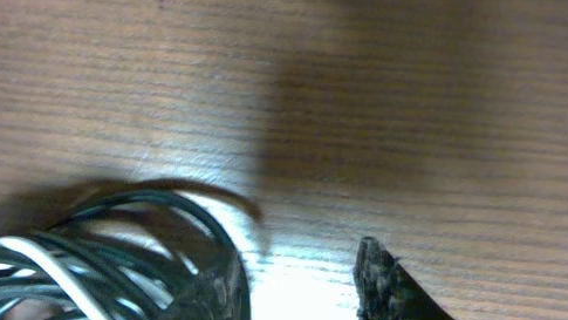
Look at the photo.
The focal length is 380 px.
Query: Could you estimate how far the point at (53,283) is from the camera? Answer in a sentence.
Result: It's 11.9 cm away.
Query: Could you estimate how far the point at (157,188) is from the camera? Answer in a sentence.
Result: It's 13.1 cm away.
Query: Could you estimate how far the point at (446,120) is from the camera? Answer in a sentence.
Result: It's 12.2 cm away.
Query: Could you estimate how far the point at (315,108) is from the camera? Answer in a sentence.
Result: It's 12.5 cm away.
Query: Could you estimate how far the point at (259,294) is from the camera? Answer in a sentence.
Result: It's 13.3 cm away.
